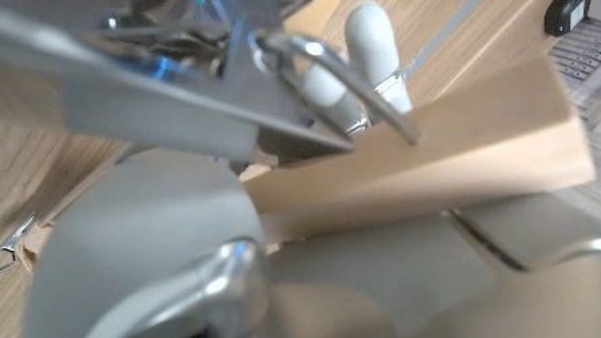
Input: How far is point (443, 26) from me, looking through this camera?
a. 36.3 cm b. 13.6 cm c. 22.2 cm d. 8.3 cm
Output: a
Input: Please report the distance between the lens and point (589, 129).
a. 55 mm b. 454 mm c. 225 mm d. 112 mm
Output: b
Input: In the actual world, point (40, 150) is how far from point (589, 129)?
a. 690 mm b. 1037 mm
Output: a
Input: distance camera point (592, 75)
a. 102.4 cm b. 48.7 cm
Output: b
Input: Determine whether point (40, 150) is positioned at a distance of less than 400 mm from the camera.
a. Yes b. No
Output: a
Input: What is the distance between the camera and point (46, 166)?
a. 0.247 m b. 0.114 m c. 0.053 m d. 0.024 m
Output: a
